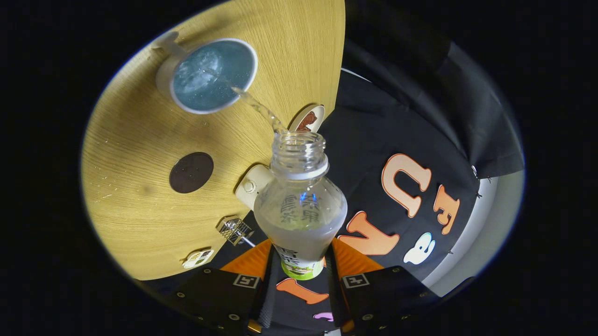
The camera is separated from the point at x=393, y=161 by 68 cm.
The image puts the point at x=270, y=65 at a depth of 23 cm.
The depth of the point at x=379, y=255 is 56 cm.
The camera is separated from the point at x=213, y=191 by 38 cm.
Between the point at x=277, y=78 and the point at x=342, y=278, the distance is 39 cm.
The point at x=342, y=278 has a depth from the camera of 7 cm.
